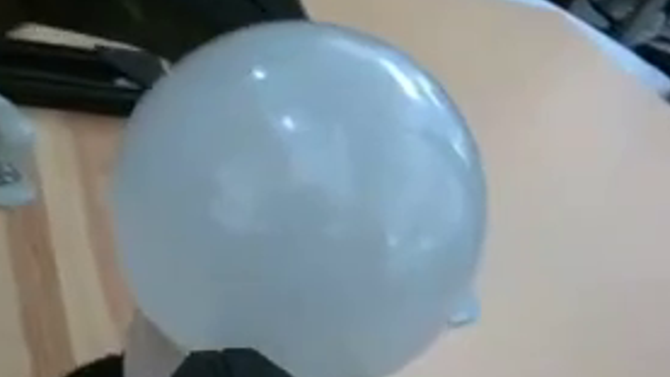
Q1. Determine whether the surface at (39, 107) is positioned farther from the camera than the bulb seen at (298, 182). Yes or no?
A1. yes

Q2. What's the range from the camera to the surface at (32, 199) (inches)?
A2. 19.9

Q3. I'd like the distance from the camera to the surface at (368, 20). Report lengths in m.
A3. 1.016

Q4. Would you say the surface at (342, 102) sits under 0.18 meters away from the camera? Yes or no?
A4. yes

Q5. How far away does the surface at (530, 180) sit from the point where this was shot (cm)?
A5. 83.0

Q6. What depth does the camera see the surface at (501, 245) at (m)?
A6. 0.705

